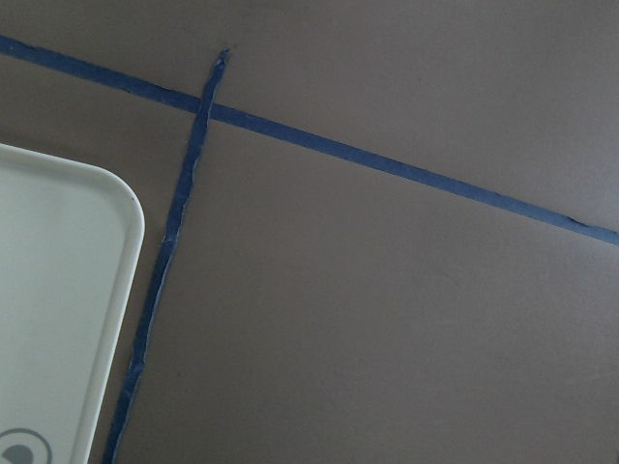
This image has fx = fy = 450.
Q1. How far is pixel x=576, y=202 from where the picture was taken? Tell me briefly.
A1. Its depth is about 14.0 inches.

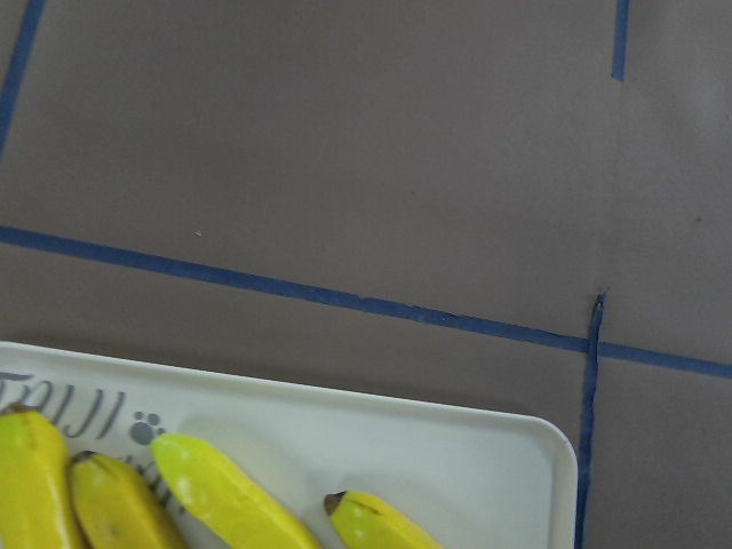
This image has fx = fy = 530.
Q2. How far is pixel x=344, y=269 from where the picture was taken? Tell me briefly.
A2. Its depth is about 13.7 inches.

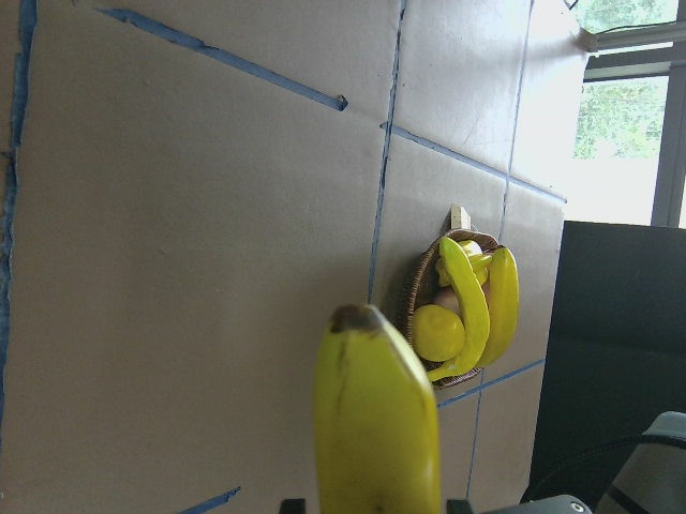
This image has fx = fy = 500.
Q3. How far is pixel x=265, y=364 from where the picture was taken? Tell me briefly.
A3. Its depth is about 19.3 inches.

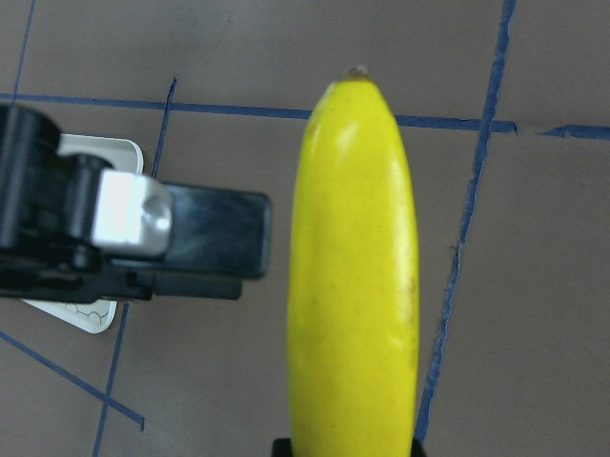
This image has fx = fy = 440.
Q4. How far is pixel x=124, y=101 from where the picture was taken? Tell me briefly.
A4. Its depth is about 24.8 inches.

